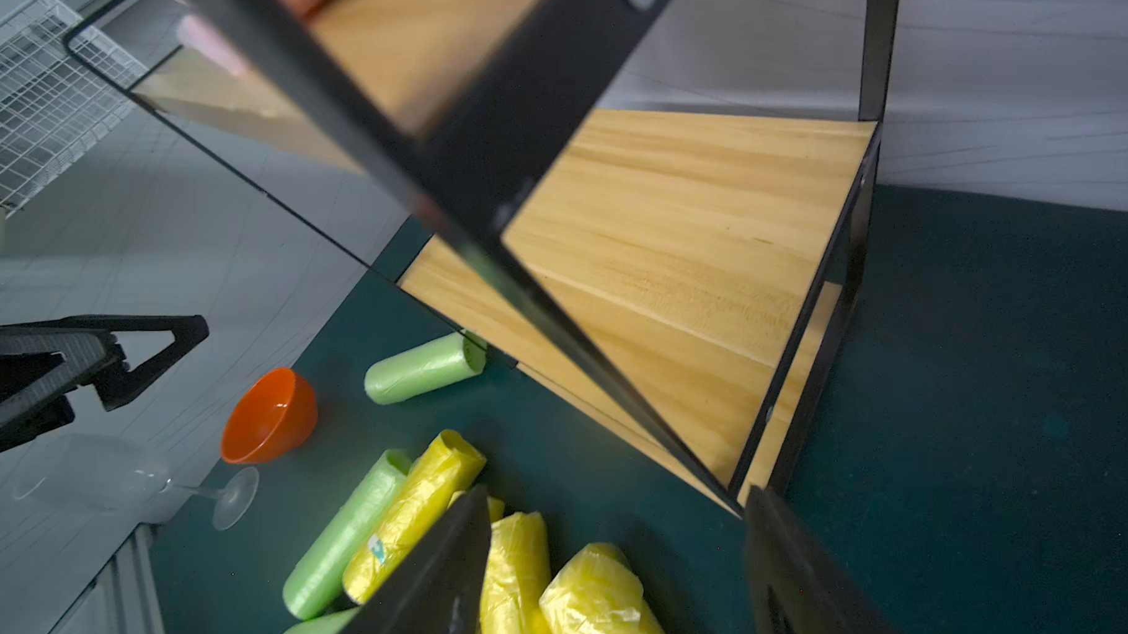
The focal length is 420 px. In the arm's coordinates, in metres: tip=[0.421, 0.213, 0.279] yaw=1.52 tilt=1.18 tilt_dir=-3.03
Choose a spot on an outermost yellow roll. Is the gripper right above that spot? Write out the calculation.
Outermost yellow roll: pixel (597, 611)
Where the gripper would land: (749, 607)
Offset right in the image ≈ -0.091 m
Offset up in the image ≈ -0.005 m
Image right, in the arm's axes = (cos(yaw), sin(yaw)) = (cos(1.52), sin(1.52)) = (0.051, 0.999)
Image up, in the arm's axes = (-sin(yaw), cos(yaw)) = (-0.999, 0.051)
Move = offset right × image right + offset up × image up = -0.091 × (0.051, 0.999) + (-0.005) × (-0.999, 0.051) = (0.000, -0.091) m
Goal = tip + move = (0.421, 0.213) + (0.000, -0.091) = (0.421, 0.122) m
Length of the move = √(0.000² + (-0.091)²) = 0.091 m
Lined up (within 0.02 m)? 0.091 ≥ 0.02, so no
